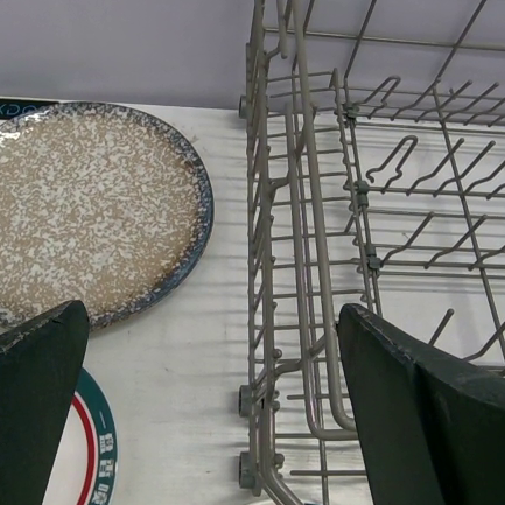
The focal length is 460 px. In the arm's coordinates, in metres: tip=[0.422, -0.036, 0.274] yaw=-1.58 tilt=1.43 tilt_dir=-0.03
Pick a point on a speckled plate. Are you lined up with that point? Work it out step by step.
Speckled plate: at (81, 201)
Going straight down, the gripper lands at: (191, 445)
Offset right in the picture ≈ -0.123 m
Offset up in the picture ≈ 0.231 m
Picture right, in the arm's axes = (cos(yaw), sin(yaw)) = (cos(-1.58), sin(-1.58)) = (-0.009, -1.000)
Picture up, in the arm's axes = (-sin(yaw), cos(yaw)) = (1.000, -0.009)
Move = offset right * picture right + offset up * picture up = -0.123 * (-0.009, -1.000) + 0.231 * (1.000, -0.009) = (0.232, 0.121) m
Target = tip + move = (0.422, -0.036) + (0.232, 0.121) = (0.654, 0.085) m
Distance to move = sqrt(0.232^2 + 0.121^2) = 0.262 m
Lined up (within 0.02 m)? 0.262 >= 0.02, so no
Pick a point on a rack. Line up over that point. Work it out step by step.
Rack: at (426, 193)
Going straight down, the gripper lands at: (191, 445)
Offset right in the picture ≈ 0.245 m
Offset up in the picture ≈ 0.257 m
Picture right, in the arm's axes = (cos(yaw), sin(yaw)) = (cos(-1.58), sin(-1.58)) = (-0.009, -1.000)
Picture up, in the arm's axes = (-sin(yaw), cos(yaw)) = (1.000, -0.009)
Move = offset right * picture right + offset up * picture up = 0.245 * (-0.009, -1.000) + 0.257 * (1.000, -0.009) = (0.255, -0.247) m
Target = tip + move = (0.422, -0.036) + (0.255, -0.247) = (0.677, -0.283) m
Distance to move = sqrt(0.255^2 + (-0.247)^2) = 0.355 m
Lined up already (within 0.02 m)? 0.355 >= 0.02, so no
